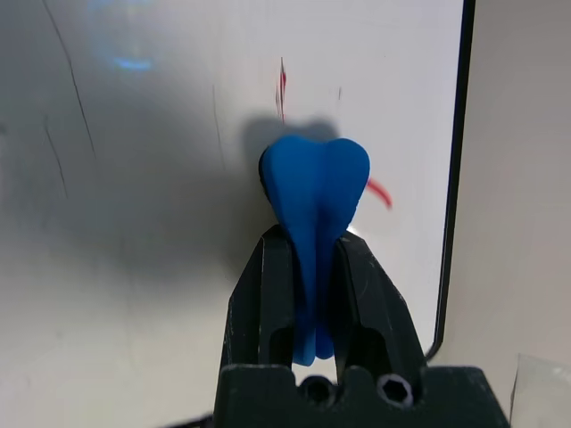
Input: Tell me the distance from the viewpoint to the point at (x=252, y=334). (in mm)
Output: 76 mm.
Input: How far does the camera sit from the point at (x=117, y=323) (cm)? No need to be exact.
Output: 12 cm.
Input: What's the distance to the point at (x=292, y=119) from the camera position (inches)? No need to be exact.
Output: 5 in.
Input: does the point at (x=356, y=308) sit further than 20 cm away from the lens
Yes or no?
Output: No.
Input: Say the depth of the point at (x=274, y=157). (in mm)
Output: 108 mm.
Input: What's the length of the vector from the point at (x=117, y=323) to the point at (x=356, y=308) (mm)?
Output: 81 mm.
